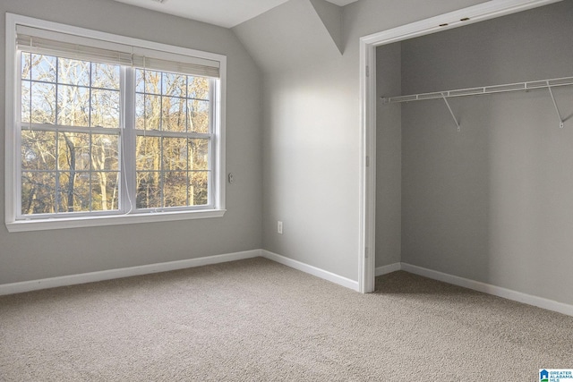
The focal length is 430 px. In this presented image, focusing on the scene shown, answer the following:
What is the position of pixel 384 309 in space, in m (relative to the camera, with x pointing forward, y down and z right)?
(3.17, 0.87, 0.72)

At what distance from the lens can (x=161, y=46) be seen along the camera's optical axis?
400 centimetres

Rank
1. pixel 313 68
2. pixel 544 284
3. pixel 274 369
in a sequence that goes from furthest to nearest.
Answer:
pixel 313 68, pixel 544 284, pixel 274 369

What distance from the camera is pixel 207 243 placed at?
4.42m

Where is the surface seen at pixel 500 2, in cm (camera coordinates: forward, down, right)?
(264, -116, 131)

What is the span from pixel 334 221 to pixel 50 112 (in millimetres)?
2585

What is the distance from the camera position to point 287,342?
2572mm

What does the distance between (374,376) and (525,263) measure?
1.87 meters

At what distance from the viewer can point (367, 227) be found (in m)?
3.57

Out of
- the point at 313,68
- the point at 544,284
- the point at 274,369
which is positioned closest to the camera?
the point at 274,369

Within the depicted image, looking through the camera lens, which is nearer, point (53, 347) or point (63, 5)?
point (53, 347)

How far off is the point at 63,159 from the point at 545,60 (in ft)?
12.8

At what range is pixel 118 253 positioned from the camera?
387 cm

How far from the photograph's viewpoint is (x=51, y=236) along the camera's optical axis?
353 cm

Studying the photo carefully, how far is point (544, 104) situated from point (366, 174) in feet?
4.59

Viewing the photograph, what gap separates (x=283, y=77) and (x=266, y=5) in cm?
79

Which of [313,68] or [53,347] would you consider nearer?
[53,347]

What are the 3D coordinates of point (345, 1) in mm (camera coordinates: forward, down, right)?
(3564, -1577, 487)

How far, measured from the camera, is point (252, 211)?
476 cm

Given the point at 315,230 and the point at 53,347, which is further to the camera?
the point at 315,230

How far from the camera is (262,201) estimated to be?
15.8 feet

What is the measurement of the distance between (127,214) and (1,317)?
131cm

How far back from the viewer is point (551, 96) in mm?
3039
